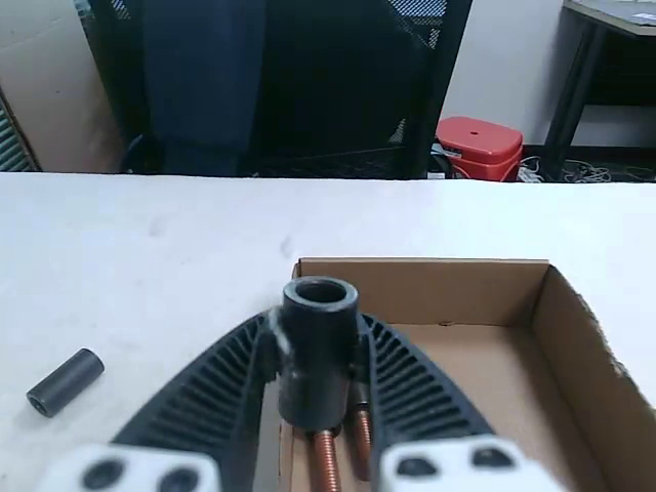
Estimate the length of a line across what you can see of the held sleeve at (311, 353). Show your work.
Physical span ≈ 2.0 cm
Edges: (280, 352), (356, 356)
Apparent span = √((356 − 280)² + (356 − 352)²) = 76 px
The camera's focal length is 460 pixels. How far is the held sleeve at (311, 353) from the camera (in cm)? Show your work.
Depth = focal length × physical span / apparent span = 460 × 2.0 / 76 = 12.1 cm
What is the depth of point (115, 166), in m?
1.384
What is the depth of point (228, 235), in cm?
37.1
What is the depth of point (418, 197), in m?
0.426
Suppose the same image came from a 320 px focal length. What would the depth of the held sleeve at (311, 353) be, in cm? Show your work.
Depth = focal length × physical span / apparent span = 320 × 2.0 / 76 = 8.4 cm
